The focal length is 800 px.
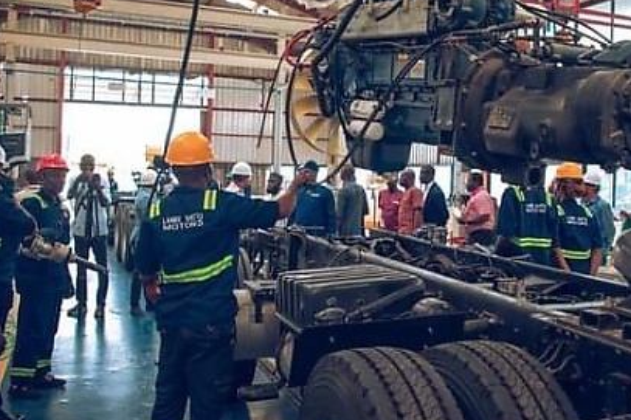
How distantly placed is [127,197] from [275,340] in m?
10.8

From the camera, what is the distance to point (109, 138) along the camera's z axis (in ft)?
77.9

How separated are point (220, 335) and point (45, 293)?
2262 mm

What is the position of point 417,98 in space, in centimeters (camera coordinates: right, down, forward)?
(51, -55, 393)

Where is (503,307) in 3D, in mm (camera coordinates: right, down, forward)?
(683, 356, 2879)

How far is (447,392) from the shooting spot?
92.3 inches

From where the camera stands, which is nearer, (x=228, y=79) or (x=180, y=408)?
(x=180, y=408)

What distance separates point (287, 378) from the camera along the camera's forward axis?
335 centimetres

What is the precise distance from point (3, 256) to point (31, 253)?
1.33ft

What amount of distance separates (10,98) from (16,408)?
15.2 m

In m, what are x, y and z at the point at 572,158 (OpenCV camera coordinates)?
(0.97, -0.19, 2.96)

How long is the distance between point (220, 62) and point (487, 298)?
1312cm

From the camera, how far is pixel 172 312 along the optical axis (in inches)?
149

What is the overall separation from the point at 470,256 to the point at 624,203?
408 inches

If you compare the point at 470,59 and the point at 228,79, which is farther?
the point at 228,79

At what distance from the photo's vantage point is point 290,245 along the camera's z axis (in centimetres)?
540

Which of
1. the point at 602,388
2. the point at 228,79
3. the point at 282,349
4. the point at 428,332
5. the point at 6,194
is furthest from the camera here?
the point at 228,79

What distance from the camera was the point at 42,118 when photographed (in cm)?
2317

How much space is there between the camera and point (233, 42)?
932 inches

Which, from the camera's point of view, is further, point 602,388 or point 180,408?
point 180,408

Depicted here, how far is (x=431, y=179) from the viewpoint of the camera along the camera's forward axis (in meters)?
10.8

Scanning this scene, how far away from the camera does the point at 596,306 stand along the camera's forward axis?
9.27 feet

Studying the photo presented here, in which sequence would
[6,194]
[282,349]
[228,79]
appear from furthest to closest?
[228,79]
[6,194]
[282,349]
